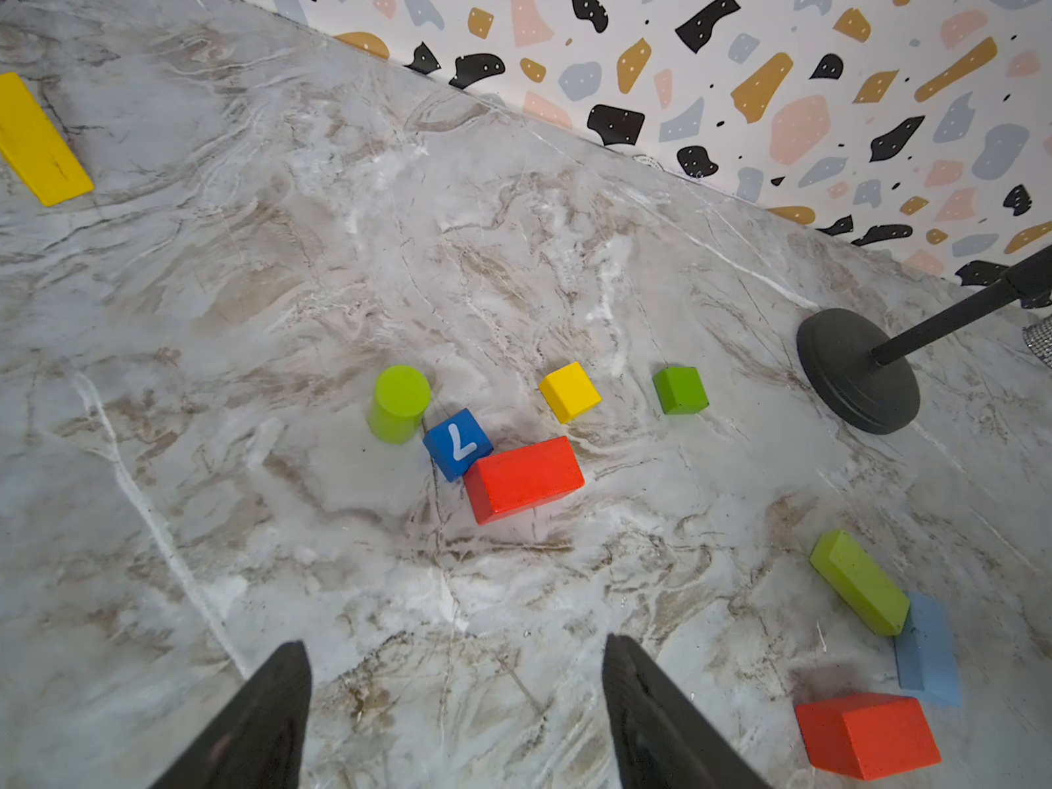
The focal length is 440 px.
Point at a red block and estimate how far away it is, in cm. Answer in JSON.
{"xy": [514, 480], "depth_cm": 24.4}
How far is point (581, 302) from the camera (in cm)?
35.1
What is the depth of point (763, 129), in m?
0.445
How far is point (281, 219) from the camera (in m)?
0.305
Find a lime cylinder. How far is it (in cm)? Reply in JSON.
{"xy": [404, 396], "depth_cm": 23.7}
